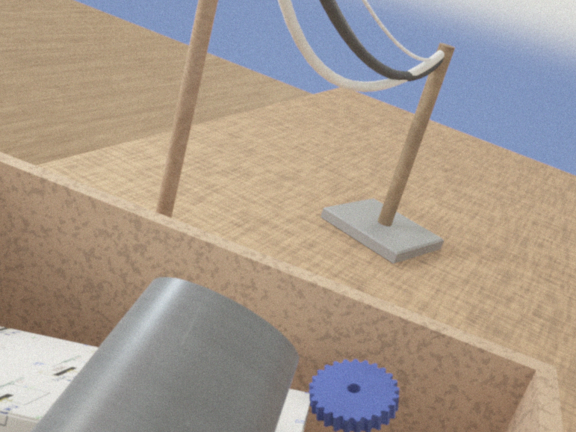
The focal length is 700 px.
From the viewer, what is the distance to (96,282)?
440 mm

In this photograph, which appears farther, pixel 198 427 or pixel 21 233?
pixel 21 233

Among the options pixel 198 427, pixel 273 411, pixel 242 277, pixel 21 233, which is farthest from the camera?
pixel 21 233

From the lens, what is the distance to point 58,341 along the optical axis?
38.1 cm

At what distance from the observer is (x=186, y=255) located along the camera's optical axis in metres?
0.414

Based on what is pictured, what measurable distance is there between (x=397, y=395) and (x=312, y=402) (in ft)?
0.138

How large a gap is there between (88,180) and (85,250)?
11.92 inches

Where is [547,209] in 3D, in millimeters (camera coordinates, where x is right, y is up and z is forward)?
(387, 9, 1041)

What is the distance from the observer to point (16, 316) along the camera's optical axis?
1.537ft

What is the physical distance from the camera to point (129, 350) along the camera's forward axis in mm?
225

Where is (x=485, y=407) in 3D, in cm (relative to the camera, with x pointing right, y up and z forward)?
(11.1, -10.7, 38.9)

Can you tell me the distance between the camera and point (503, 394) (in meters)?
0.383

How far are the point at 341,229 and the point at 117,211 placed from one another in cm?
38.7

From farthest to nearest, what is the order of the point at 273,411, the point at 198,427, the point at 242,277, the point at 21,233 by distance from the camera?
the point at 21,233 > the point at 242,277 > the point at 273,411 > the point at 198,427

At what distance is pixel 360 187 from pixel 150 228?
1.741 ft

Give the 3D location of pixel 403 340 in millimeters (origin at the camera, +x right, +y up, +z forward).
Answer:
(65, -70, 390)

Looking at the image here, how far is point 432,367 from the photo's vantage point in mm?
391

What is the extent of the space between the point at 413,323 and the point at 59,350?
0.188 metres

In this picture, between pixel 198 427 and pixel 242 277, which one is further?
pixel 242 277

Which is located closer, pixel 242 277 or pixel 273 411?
pixel 273 411

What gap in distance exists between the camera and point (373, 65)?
2.052ft

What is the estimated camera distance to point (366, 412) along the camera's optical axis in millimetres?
336

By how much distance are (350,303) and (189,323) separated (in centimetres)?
17.8
